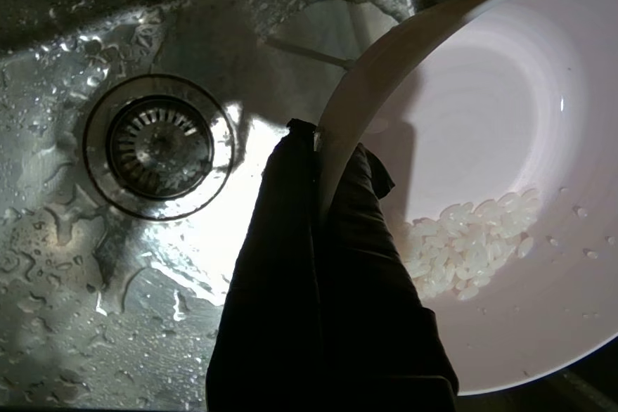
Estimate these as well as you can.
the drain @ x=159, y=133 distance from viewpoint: 36.8 cm
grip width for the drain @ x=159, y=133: 11.9 cm
